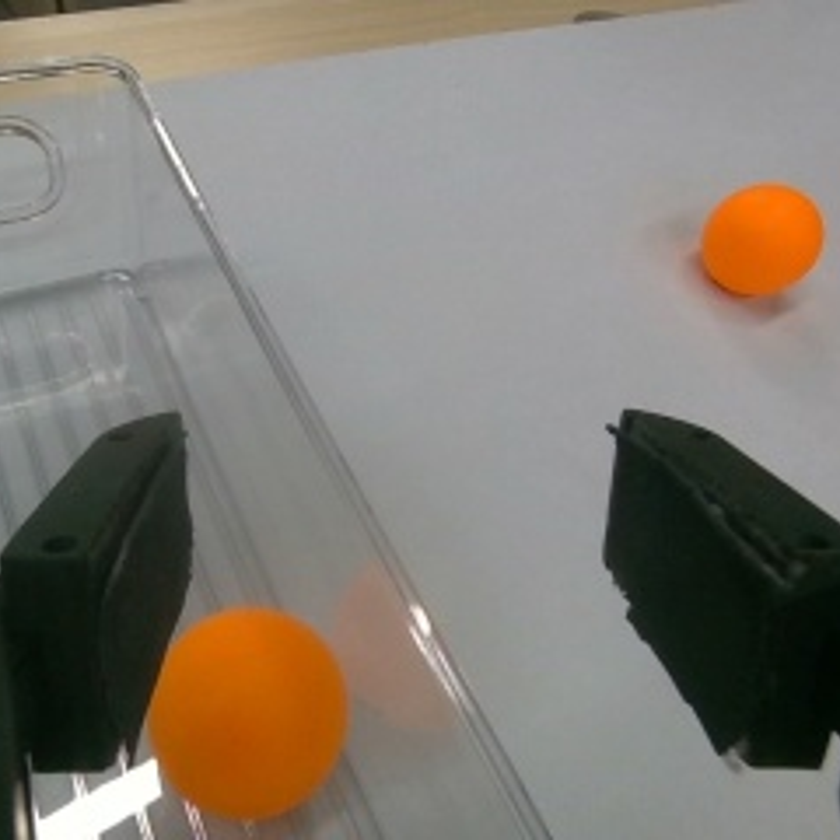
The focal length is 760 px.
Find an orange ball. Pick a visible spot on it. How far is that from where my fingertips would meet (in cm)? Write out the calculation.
Where the fingertips would meet: at (390, 470), depth ~ 11.4 cm
Orange ball: at (764, 225), depth ~ 26.6 cm
Forward = object depth - fingertip depth = 26.6 - 11.4 = 15.2 cm
Right of the fingertips ~ 14.5 cm
Down from the fingertips ~ -7.6 cm
Distance = sqrt(forward**2 + right**2 + down**2) = sqrt(15.2**2 + 14.5**2 + (-7.6)**2) = 22.3 cm
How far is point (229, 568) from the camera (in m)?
0.198
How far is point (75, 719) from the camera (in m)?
0.070
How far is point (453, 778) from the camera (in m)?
0.175
